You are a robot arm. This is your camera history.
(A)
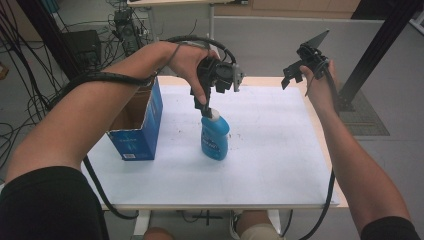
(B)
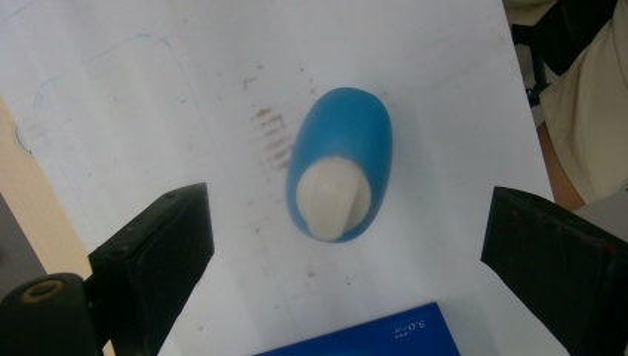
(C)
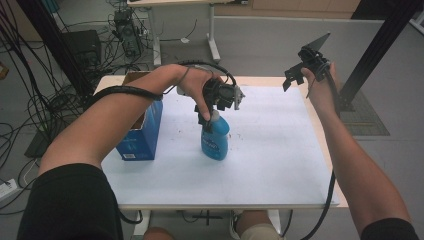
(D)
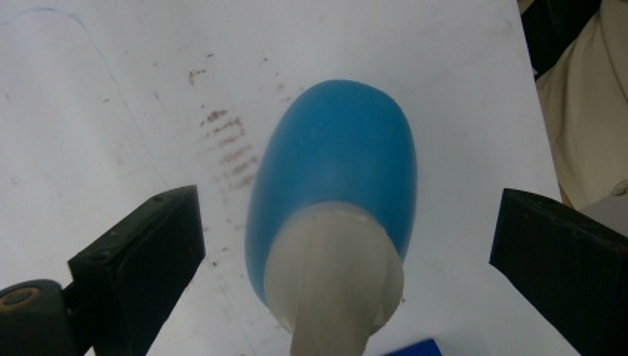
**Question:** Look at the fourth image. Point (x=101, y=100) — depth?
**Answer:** 24.3cm, roughly.

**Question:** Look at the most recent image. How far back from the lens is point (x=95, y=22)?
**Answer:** 23.3cm from the camera.

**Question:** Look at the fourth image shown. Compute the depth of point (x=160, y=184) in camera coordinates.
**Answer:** About 25.6cm from the camera.

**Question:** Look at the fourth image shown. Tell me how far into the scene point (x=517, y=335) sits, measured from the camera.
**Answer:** 29.3cm, roughly.

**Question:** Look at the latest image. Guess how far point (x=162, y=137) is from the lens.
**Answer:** Maybe 25.0cm.

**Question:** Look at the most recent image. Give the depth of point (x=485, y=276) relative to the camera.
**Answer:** 28.2cm or so.

